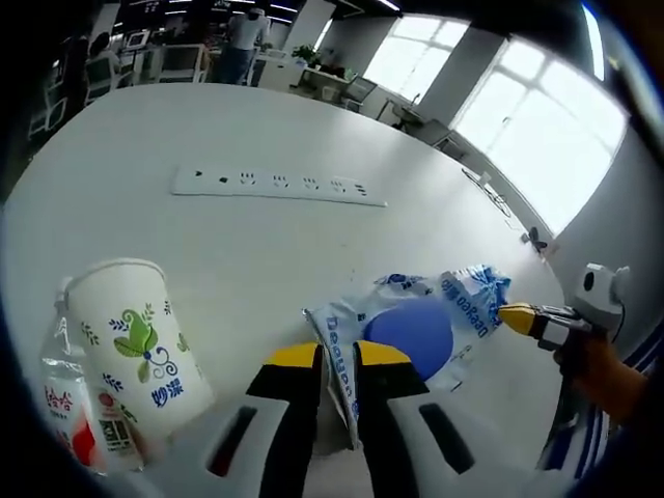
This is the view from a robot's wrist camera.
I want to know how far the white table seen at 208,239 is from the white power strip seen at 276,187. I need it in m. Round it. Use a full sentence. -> The white power strip seen at 276,187 lies at a distance from the white table seen at 208,239 of about 0.11 m.
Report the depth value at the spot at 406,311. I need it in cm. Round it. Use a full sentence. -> The spot at 406,311 has a depth from the camera of 19 cm.
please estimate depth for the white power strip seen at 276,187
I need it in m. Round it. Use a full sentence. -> The depth of the white power strip seen at 276,187 is 0.25 m.
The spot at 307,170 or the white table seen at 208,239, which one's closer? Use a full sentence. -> Of the white table seen at 208,239 and the spot at 307,170, the shallower in depth is the white table seen at 208,239.
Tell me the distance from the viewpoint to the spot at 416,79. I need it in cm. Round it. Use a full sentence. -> The camera is separated from the spot at 416,79 by 242 cm.
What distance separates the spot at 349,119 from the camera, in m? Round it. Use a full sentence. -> From where the picture was taken, the spot at 349,119 is about 0.63 m away.
